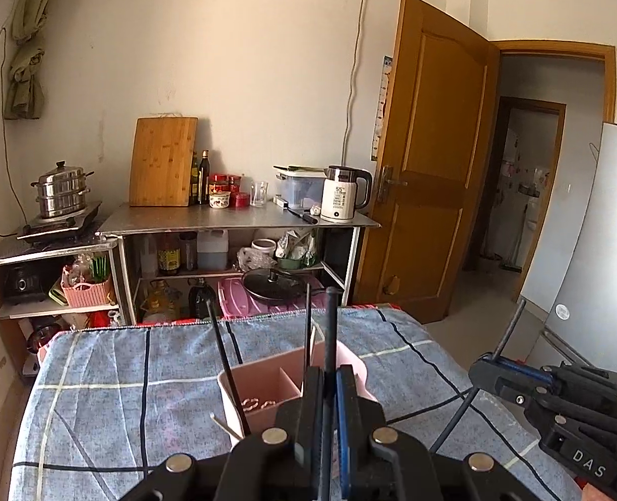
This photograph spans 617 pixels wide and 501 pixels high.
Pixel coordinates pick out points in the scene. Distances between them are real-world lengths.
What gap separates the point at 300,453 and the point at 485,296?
2.982 meters

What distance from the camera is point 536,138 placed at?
2.523 meters

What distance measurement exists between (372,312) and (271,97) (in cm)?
125.4

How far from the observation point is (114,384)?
14.88 inches

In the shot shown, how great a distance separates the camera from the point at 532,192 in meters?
3.135

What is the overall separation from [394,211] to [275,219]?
24.29 inches

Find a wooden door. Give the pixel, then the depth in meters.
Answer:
(432, 149), 1.461 meters

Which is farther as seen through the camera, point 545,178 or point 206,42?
point 545,178

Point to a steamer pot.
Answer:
(61, 190)

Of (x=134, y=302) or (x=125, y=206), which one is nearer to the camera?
(x=134, y=302)

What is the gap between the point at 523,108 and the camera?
232.3 centimetres

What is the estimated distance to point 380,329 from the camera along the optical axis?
0.607 meters

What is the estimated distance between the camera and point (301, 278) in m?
1.597

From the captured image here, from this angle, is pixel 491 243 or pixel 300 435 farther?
pixel 491 243

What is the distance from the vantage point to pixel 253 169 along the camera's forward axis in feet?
5.054

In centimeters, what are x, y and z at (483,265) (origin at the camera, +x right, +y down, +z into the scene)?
(199.8, 12.1, 316.2)

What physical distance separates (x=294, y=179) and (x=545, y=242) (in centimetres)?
229.2

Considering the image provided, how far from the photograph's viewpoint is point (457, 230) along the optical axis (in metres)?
1.741

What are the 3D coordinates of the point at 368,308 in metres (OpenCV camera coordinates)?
(0.133, 0.127, 0.667)
